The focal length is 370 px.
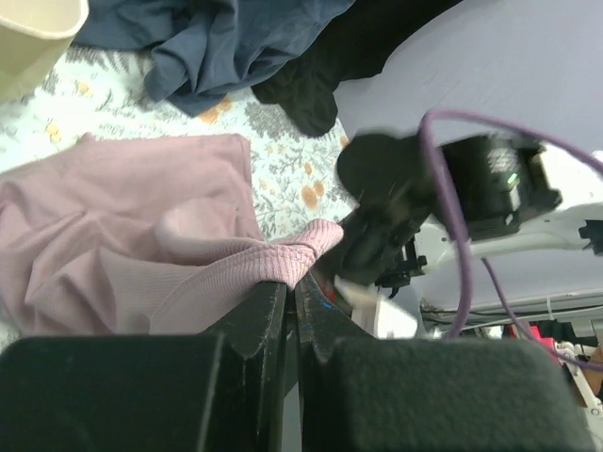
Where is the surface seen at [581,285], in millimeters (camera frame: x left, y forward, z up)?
(-553, 701, -108)

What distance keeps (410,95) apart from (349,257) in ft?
1.746

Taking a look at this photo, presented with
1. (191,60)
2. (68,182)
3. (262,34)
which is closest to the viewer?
(68,182)

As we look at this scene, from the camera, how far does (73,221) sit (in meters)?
0.296

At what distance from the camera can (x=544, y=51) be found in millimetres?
599

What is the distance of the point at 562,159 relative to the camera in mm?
309

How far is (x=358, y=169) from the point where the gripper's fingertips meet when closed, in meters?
0.139

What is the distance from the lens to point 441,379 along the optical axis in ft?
0.102

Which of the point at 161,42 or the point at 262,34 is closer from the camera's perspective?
the point at 161,42

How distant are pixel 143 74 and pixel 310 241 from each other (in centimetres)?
38.3

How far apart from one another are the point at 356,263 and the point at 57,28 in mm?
277

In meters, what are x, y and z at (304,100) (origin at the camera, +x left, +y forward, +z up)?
(-0.018, 0.628, 0.220)

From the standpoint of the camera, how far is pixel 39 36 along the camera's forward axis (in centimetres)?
22.7

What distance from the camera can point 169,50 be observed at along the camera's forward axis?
0.376 metres

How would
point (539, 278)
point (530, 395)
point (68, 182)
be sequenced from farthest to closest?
point (539, 278), point (68, 182), point (530, 395)

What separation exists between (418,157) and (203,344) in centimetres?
24.4

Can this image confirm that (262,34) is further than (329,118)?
No

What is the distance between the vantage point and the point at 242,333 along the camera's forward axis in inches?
3.13

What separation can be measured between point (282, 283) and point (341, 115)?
0.752m

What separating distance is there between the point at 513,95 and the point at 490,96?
0.036m

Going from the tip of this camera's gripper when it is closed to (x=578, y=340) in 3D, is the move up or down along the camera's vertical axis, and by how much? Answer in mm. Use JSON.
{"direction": "down", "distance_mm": 193}

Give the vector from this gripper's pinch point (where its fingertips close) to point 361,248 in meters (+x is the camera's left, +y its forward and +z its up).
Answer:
(-0.059, 0.170, 0.002)

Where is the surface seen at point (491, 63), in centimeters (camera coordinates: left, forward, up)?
(-34.7, 64.2, 29.2)

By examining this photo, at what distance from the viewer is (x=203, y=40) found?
1.320 ft

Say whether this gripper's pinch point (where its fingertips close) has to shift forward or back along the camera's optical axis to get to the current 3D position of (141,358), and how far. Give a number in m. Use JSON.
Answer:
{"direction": "back", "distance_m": 0.117}

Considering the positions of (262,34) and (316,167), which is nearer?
(262,34)

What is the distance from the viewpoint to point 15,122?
30.6 cm
